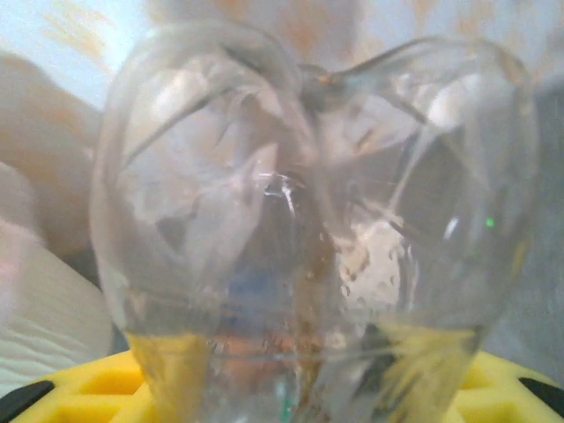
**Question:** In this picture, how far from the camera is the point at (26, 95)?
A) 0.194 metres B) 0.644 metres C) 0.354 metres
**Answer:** C

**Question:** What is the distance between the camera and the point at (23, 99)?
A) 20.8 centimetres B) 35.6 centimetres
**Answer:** B

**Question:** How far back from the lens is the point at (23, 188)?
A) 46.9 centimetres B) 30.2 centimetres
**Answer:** B

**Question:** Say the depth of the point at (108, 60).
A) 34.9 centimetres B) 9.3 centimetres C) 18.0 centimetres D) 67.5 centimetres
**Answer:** A

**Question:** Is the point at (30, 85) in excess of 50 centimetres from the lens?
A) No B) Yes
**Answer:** A

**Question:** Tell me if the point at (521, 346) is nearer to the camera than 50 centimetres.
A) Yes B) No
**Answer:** A

